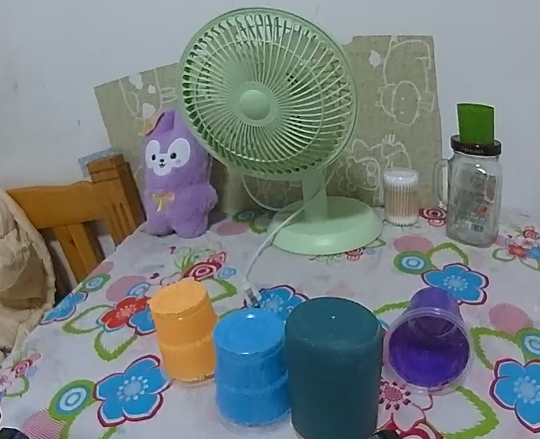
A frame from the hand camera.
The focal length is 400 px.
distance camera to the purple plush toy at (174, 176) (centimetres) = 64.3
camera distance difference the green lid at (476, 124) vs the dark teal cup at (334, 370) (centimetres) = 25.0
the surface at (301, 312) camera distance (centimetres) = 25.3
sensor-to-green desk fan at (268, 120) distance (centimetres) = 45.1
